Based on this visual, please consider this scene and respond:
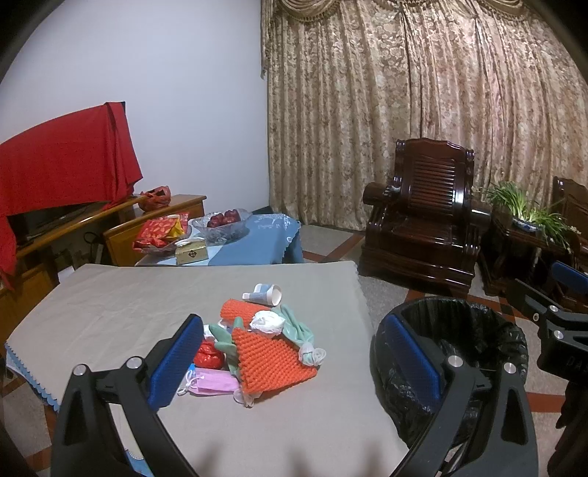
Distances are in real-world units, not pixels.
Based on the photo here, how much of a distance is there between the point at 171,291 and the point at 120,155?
1074mm

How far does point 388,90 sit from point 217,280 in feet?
6.812

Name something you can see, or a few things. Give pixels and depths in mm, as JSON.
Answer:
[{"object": "grey-covered table", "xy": [110, 312], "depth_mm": 478}, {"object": "small tube", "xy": [252, 294], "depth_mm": 512}]

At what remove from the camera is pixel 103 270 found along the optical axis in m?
0.703

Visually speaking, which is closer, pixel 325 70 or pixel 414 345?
pixel 414 345

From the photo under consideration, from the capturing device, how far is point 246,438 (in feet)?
0.770

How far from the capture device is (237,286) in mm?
608

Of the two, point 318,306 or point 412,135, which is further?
point 412,135

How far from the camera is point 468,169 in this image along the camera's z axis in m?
1.271

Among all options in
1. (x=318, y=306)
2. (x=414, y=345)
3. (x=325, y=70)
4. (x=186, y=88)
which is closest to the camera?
(x=414, y=345)

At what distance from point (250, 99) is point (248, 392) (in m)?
2.695

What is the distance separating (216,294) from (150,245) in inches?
14.47

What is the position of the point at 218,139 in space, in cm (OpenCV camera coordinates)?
(-75.4, -110.2, 195.4)

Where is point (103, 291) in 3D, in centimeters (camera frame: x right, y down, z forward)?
(-66.6, 14.5, 56.7)

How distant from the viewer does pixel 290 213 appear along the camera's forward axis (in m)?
2.685

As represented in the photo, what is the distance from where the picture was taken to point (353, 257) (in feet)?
5.834

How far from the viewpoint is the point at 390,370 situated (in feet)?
0.934

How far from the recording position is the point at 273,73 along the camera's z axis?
82.89 inches
